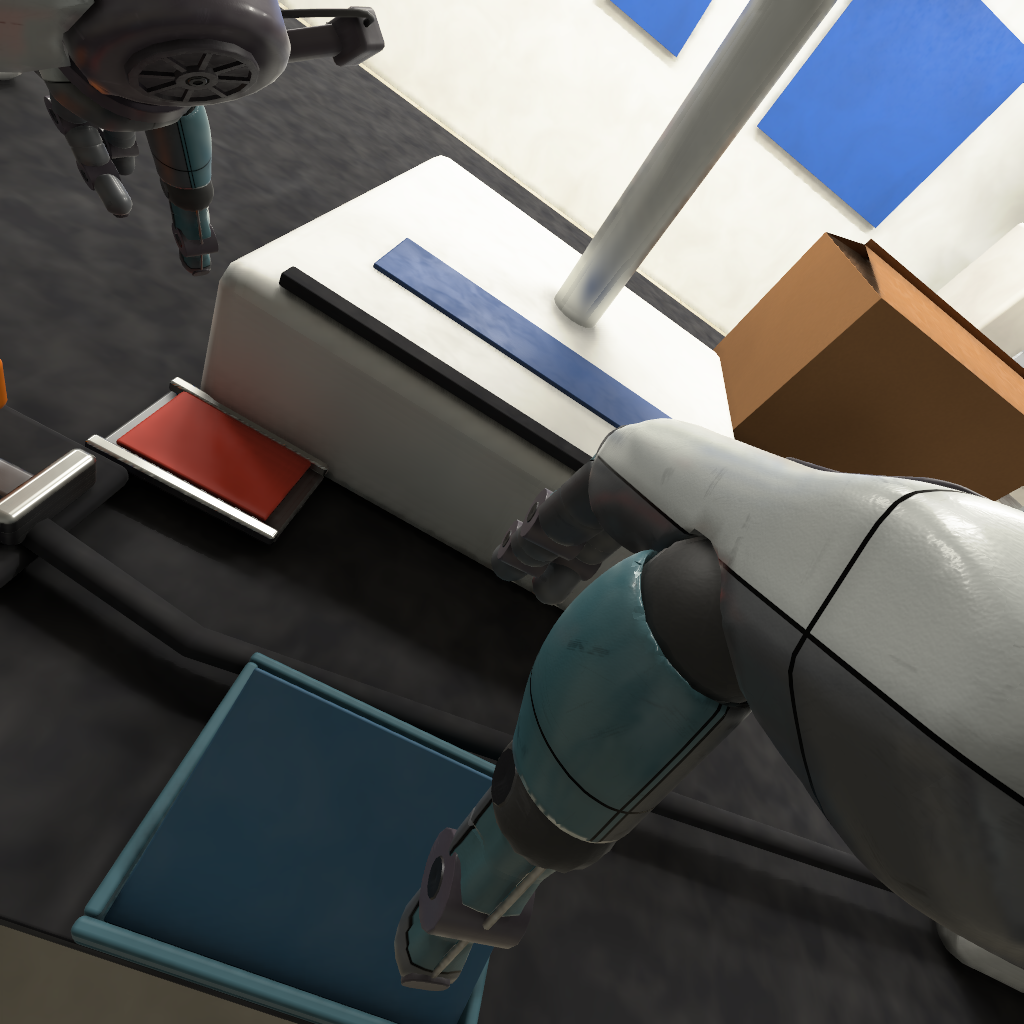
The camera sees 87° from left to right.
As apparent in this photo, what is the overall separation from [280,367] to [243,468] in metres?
0.10

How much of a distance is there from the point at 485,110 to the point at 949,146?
340.5 centimetres

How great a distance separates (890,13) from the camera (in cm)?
349.9

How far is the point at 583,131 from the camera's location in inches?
168.25

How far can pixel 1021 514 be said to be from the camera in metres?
0.07

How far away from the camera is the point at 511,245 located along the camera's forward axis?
75.5 cm

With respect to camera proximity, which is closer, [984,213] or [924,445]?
[924,445]

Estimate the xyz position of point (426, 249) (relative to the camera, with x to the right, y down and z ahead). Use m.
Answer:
(-0.097, -0.297, 0.614)

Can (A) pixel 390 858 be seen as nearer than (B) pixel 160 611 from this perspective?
Yes

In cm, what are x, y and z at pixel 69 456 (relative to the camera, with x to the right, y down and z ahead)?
(-31.0, -3.9, 38.0)

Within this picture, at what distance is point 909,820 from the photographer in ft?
0.20

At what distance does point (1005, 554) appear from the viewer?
63 millimetres

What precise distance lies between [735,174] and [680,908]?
507.7 cm

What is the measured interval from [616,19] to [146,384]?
4.82m

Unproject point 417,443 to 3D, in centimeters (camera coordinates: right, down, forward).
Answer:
(-8.6, -6.3, 49.6)

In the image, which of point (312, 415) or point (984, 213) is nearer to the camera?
point (312, 415)

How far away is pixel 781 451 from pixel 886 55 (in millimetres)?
4246

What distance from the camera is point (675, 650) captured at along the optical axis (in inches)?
3.61

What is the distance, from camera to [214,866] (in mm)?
284

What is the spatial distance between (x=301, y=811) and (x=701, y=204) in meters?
5.20

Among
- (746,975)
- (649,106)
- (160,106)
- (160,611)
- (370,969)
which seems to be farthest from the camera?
(649,106)

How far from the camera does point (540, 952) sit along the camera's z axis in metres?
0.41

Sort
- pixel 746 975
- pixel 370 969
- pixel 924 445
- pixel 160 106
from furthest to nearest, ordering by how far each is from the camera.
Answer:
pixel 924 445 > pixel 746 975 > pixel 370 969 > pixel 160 106
